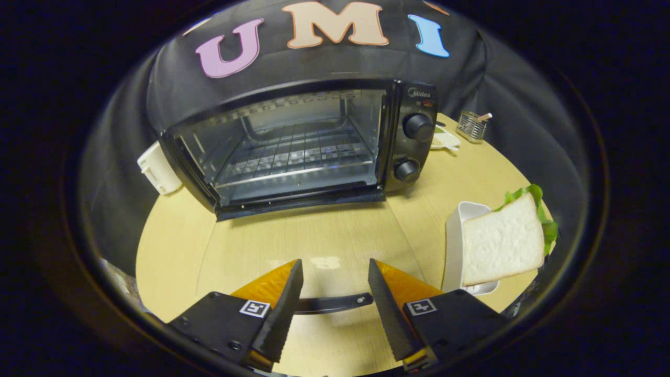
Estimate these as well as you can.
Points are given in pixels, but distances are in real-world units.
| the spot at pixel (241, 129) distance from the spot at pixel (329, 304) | 0.402 meters. |
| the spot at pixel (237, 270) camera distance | 0.181 meters. |
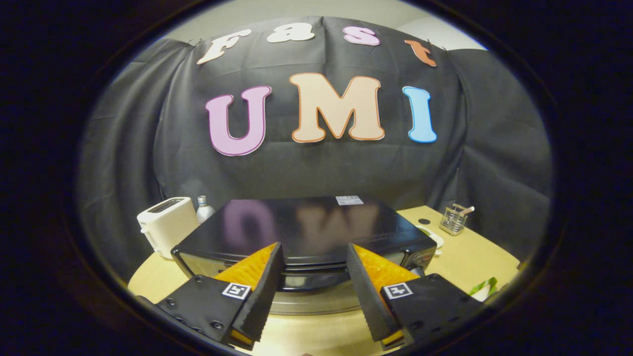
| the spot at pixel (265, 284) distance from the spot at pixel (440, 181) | 0.884 meters. |
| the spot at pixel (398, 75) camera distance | 0.505 meters. |
